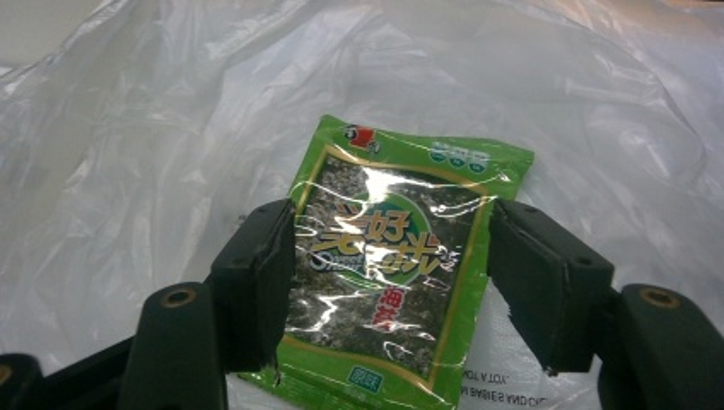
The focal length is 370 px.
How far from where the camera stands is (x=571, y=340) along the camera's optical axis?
71 millimetres

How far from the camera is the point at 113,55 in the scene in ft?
0.48

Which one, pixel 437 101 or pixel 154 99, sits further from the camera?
pixel 437 101

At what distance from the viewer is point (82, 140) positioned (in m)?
0.15

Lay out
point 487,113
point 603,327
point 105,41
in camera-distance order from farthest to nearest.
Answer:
point 487,113 → point 105,41 → point 603,327

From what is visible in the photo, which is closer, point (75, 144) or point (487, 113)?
point (75, 144)

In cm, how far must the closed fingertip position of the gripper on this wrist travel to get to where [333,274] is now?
6.6

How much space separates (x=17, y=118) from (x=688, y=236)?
274 mm

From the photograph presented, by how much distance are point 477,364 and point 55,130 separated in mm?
192

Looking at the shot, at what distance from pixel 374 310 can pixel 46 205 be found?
135 mm

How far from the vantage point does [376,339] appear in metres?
0.15

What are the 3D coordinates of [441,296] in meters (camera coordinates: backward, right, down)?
(-0.158, 0.034, 0.039)

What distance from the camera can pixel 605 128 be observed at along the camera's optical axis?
0.16 metres

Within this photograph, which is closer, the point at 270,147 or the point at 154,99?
the point at 154,99

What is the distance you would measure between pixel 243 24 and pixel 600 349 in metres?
0.15

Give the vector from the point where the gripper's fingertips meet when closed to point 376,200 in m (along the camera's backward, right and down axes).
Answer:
(-0.069, -0.001, -0.008)

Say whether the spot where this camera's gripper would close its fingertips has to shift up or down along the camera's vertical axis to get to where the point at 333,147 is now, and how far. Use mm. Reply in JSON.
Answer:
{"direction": "up", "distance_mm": 36}

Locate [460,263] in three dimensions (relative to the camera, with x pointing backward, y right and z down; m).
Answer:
(-0.163, 0.043, 0.026)

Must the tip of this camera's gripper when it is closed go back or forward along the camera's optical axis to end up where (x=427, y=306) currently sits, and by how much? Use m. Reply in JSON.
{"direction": "forward", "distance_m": 0.044}

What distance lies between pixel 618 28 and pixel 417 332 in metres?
0.22

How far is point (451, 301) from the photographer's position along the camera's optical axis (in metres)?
0.16

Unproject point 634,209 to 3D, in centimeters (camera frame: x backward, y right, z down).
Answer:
(-16.8, 12.5, 0.2)

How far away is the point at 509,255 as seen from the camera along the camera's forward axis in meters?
0.09

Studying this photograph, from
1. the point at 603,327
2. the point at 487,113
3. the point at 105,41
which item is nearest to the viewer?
the point at 603,327

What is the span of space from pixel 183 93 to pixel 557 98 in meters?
0.17

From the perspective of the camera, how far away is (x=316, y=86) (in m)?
0.23

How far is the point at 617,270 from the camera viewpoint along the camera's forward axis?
0.16 m
